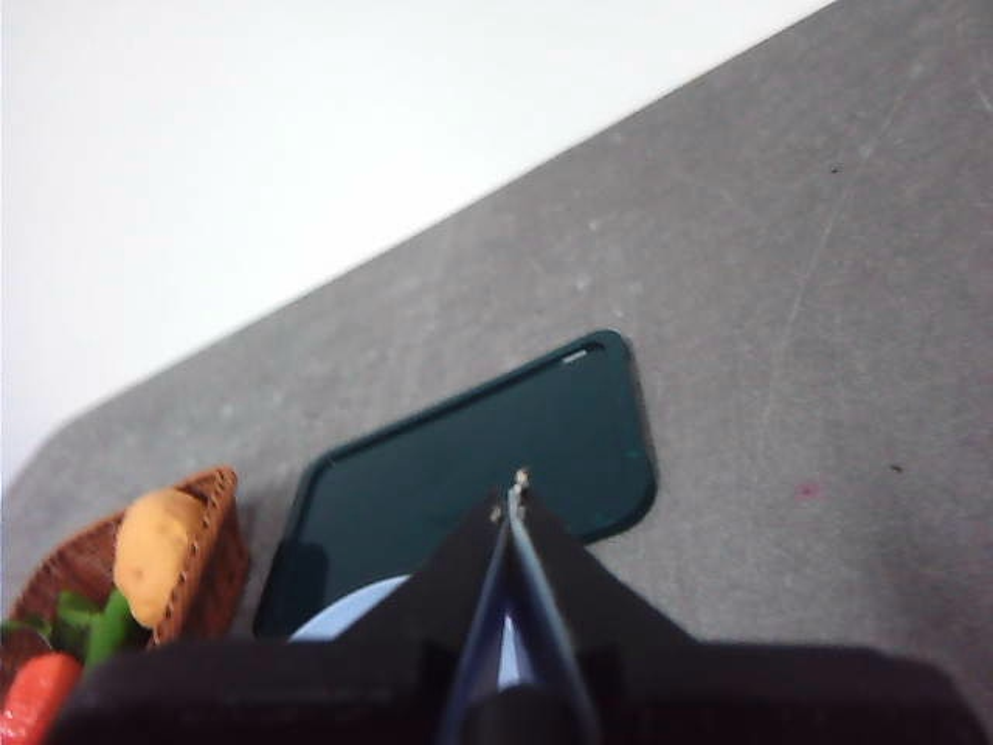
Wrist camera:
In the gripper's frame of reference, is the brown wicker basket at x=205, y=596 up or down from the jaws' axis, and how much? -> Down by 0.209 m
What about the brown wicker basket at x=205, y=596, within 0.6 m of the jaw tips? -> Yes
